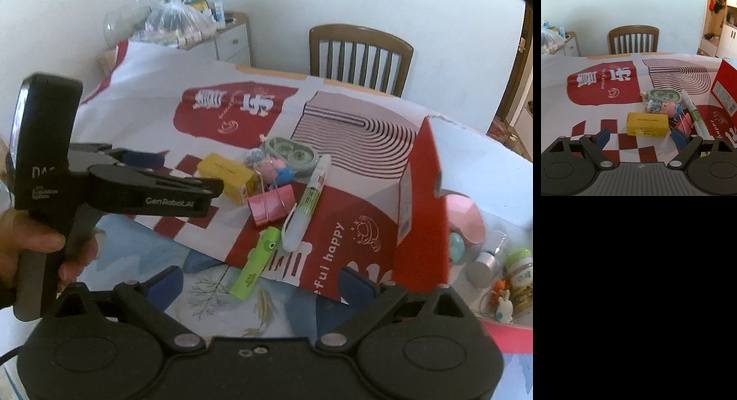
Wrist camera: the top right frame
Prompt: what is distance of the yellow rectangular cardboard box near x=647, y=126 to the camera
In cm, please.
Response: The depth is 18.6 cm.

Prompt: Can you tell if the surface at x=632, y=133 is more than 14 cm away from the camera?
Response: yes

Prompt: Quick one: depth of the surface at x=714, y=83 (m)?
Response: I'd say 0.277 m.

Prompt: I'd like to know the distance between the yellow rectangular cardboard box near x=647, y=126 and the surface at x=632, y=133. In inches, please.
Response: I'd say 1.2 in.

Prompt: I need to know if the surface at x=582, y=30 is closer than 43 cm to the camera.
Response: no

